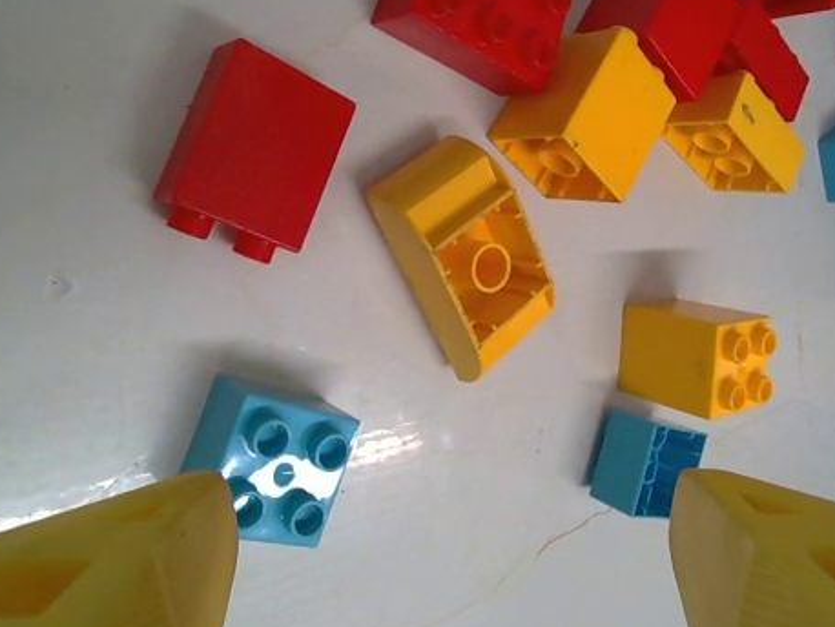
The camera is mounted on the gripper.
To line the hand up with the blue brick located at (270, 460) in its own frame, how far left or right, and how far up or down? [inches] left 1.6 in; down 1.6 in
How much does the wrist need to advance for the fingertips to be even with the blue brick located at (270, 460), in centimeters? 5.3 cm
